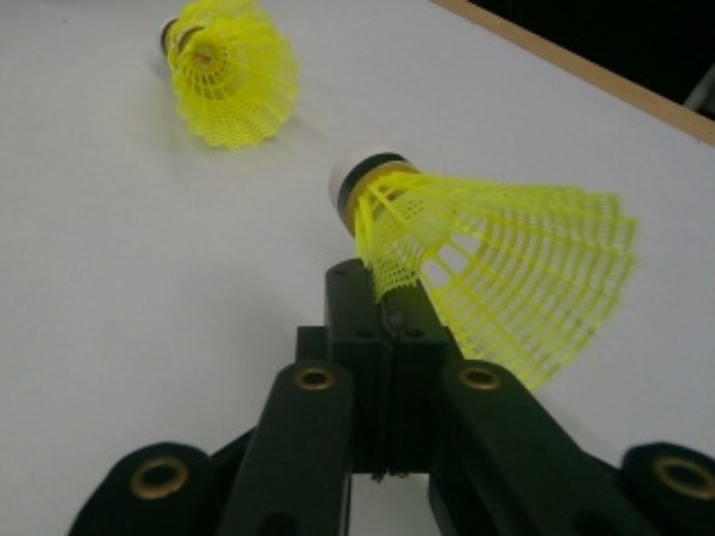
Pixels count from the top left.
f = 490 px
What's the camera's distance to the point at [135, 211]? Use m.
roughly 0.208m

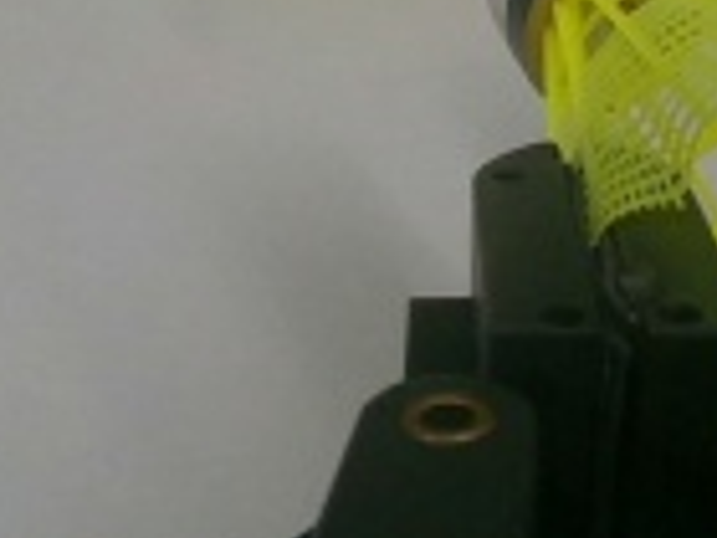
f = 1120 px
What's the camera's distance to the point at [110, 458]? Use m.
roughly 0.165m

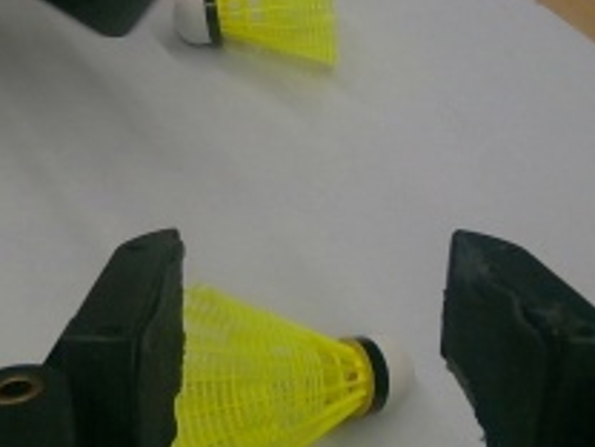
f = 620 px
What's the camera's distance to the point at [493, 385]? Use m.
roughly 0.085m

